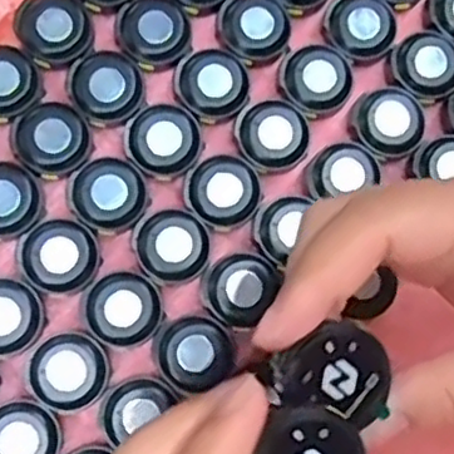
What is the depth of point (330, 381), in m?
0.199
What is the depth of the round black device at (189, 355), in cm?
29.8
